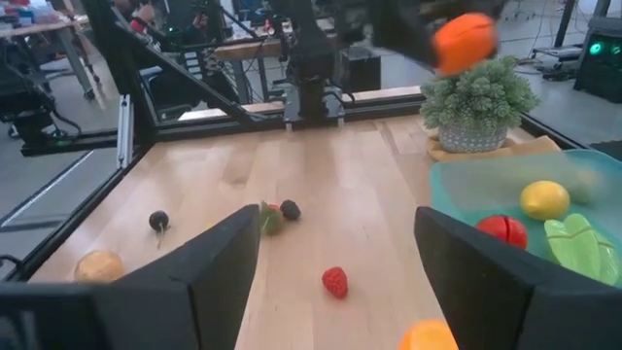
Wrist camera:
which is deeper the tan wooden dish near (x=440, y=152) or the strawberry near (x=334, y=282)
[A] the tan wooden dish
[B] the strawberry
A
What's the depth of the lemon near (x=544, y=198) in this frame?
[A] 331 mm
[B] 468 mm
A
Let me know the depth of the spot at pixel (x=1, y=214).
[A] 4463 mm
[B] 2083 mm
B
